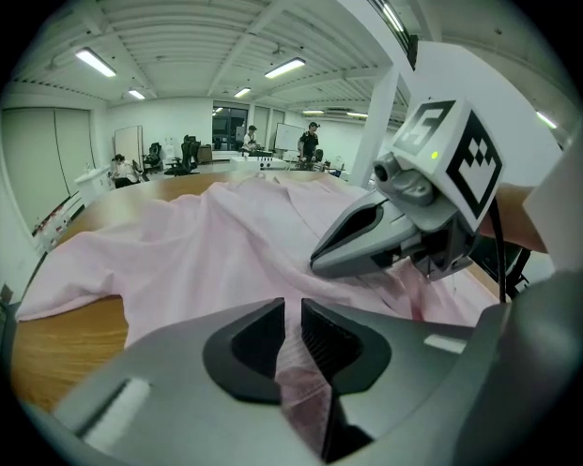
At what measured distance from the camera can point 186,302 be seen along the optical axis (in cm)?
10.4

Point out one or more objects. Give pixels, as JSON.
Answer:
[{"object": "white ceiling", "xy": [226, 30]}]

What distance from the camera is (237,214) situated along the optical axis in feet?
0.712

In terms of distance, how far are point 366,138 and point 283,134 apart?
3.661 m

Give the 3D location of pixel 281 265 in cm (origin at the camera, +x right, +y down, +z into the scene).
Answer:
(-1.1, 3.5, 14.6)

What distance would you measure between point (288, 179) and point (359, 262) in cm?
37.5

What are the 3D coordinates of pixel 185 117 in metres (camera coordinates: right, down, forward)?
(-3.820, -4.169, 3.475)

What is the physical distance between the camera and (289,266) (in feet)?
0.481

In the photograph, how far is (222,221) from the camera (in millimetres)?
195

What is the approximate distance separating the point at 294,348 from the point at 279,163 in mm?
4250

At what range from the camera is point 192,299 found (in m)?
0.108

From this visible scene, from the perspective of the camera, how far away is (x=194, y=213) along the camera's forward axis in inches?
8.00

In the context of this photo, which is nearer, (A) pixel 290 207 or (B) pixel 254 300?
(B) pixel 254 300

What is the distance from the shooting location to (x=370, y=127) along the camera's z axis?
1.528 meters

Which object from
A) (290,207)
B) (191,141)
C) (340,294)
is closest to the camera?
(340,294)

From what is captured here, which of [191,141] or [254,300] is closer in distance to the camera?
[254,300]

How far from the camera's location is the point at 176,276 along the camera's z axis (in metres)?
0.113

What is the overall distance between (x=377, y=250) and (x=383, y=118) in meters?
2.335
